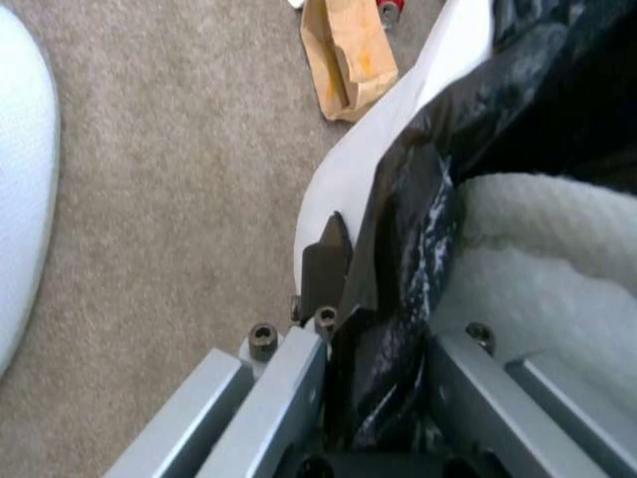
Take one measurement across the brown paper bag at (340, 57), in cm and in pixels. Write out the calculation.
Real span: about 12.1 cm
Edge pixels: (310, 66), (389, 44)
Span in pixels = sqrt((389 - 310)^2 + (66 - 44)^2) = 82 px
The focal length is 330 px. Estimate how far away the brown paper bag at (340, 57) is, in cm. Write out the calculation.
Distance from the camera = focal length * real span / span in pixels = 330 * 12.1 / 82 = 48.7 cm
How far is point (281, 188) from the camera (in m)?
0.417
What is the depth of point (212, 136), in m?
0.387
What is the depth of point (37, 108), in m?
0.273
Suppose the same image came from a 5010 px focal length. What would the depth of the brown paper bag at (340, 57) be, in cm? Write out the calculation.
Distance from the camera = focal length * real span / span in pixels = 5010 * 12.1 / 82 = 739.3 cm
